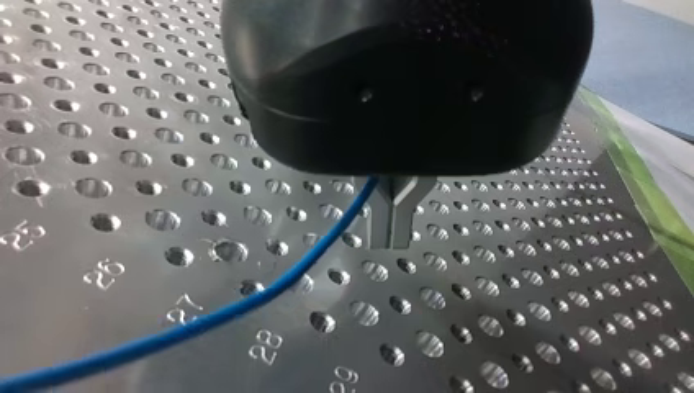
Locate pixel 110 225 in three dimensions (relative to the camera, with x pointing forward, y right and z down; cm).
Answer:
(12.6, -6.1, 0.3)

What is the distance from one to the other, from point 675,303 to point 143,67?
250 mm

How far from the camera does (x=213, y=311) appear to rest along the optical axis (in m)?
0.117

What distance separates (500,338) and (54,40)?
19.2 centimetres

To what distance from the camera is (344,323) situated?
0.429 ft

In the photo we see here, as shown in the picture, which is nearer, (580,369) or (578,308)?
(580,369)

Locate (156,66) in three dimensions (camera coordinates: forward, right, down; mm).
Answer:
(205, -81, -60)

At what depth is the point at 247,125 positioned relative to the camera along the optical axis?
0.196 m

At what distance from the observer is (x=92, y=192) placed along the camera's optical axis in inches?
5.22

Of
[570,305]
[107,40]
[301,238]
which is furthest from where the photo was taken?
[107,40]

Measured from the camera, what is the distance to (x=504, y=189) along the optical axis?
25.2 centimetres

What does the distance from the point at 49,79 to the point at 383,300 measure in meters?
0.132

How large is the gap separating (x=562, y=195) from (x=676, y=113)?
613 millimetres

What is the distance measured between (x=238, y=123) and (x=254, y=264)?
0.266 ft

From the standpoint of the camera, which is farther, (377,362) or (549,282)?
(549,282)

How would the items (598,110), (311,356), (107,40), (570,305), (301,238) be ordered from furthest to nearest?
(598,110) → (107,40) → (570,305) → (301,238) → (311,356)

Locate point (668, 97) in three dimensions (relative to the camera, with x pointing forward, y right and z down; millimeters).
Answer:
(783, 496, -180)

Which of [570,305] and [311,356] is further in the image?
[570,305]

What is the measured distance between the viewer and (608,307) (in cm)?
19.6

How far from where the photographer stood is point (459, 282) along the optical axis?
0.550 ft

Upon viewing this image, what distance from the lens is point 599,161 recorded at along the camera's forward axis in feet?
1.225

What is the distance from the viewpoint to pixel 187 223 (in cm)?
13.7

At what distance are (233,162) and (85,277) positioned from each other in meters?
0.072
